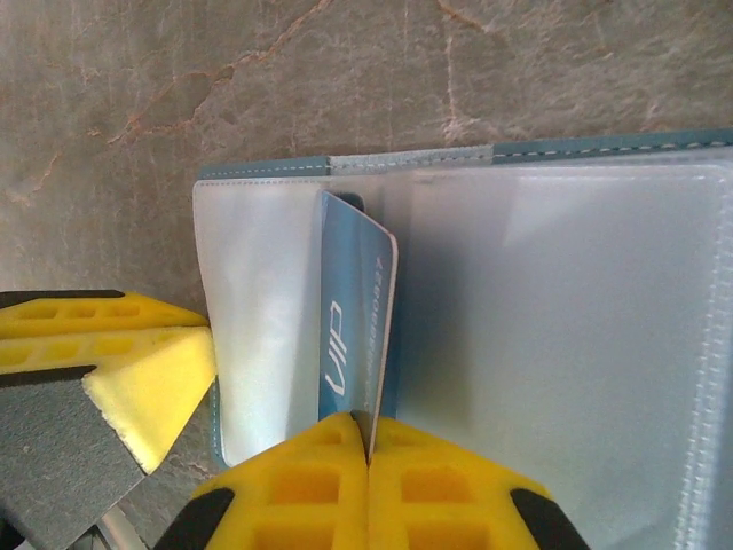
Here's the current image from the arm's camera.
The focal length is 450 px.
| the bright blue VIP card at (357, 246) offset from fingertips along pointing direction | 16 millimetres |
